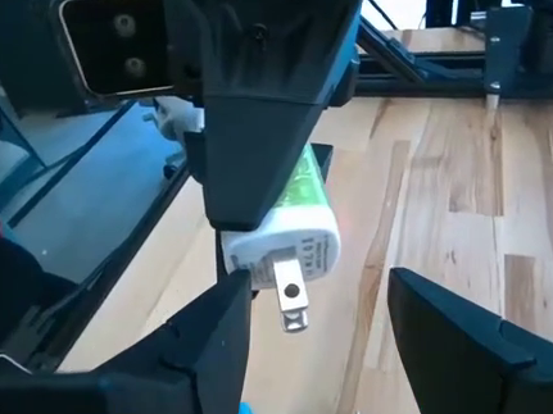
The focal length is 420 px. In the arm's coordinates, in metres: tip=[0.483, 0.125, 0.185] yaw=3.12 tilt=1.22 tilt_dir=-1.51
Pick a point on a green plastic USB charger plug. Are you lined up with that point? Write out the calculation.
Green plastic USB charger plug: at (286, 226)
Spot straight below the gripper: (327, 281)
Offset right in the image ≈ -0.007 m
Offset up in the image ≈ 0.004 m
Image right, in the arm's axes = (cos(yaw), sin(yaw)) = (cos(3.12), sin(3.12)) = (-1.000, 0.022)
Image up, in the arm's axes = (-sin(yaw), cos(yaw)) = (-0.022, -1.000)
Move = offset right × image right + offset up × image up = -0.007 × (-1.000, 0.022) + 0.004 × (-0.022, -1.000) = (0.007, -0.004) m
New position = tip + move = (0.483, 0.125) + (0.007, -0.004) = (0.490, 0.121) m
Length of the move = √(0.007² + (-0.004)²) = 0.008 m
Lined up (within 0.02 m)? 0.008 < 0.02, so yes
